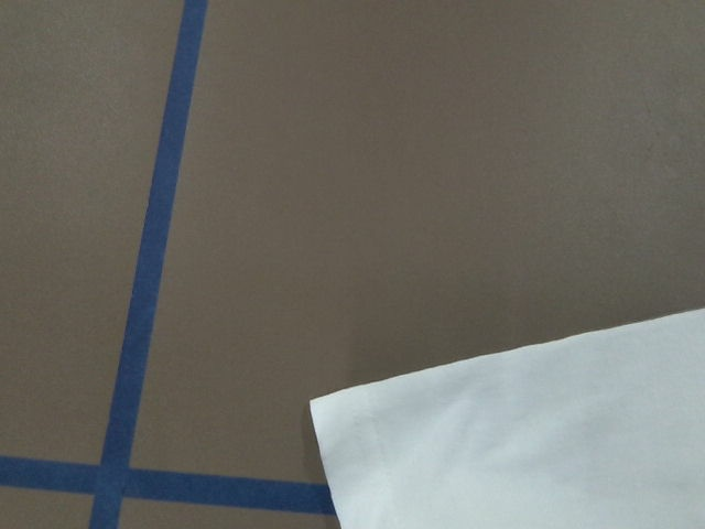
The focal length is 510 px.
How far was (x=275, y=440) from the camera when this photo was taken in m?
0.184

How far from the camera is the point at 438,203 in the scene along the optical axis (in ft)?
0.676

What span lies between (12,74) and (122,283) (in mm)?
103

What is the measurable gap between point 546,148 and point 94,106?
187mm

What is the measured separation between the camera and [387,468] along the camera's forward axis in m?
0.179

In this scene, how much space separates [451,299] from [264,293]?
0.234ft

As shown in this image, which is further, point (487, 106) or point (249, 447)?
point (487, 106)

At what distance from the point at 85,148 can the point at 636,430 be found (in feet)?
0.780

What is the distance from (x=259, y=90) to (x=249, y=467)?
0.486ft

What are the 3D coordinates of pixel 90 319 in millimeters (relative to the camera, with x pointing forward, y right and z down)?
(190, -97, 19)

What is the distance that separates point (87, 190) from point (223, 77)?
0.233ft

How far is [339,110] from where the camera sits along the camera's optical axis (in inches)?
8.39

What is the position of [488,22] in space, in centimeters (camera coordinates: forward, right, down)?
(22.6, 6.0, -10.8)

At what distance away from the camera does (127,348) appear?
188mm

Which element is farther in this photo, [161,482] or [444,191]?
[444,191]

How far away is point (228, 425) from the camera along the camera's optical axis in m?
0.184

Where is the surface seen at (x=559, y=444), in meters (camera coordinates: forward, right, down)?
(0.185, 0.074, 0.064)

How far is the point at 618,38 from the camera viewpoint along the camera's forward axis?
0.227 meters

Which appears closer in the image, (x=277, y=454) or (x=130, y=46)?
(x=277, y=454)

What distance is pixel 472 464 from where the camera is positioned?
0.593 feet

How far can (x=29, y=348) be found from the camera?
18.7 cm
